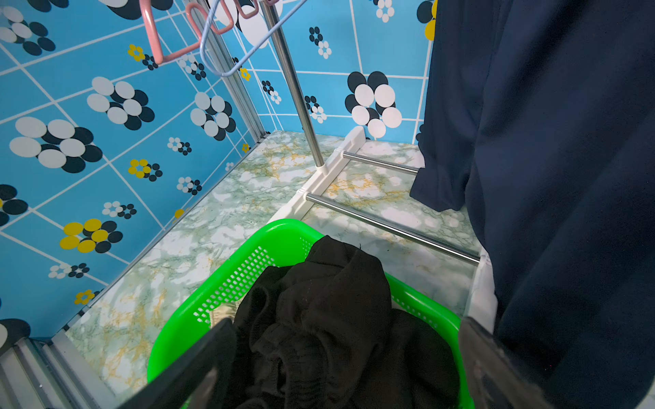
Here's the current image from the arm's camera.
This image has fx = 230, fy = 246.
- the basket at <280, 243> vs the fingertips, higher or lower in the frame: higher
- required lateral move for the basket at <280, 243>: left
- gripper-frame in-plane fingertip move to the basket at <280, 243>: left by 11.2 cm and down by 16.6 cm
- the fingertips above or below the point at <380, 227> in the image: below
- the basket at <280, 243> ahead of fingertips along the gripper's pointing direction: 27.9 cm
